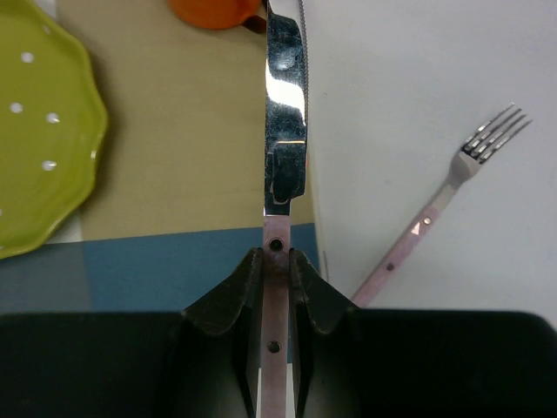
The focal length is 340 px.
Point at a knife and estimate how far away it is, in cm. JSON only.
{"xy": [287, 54], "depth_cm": 13.6}
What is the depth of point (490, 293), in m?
0.277
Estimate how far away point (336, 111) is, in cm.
26.9
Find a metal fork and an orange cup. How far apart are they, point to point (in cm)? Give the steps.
Metal fork: at (499, 130), depth ~ 28.0 cm
Orange cup: at (204, 13), depth ~ 23.7 cm
Offset in the image plane ~ 24.6 cm
Depth offset = 28.0 - 23.7 = 4.3 cm
Total distance = sqrt(offset in the image plane**2 + depth offset**2) = sqrt(24.6**2 + 4.3**2) = 25.0 cm
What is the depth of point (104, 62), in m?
0.253
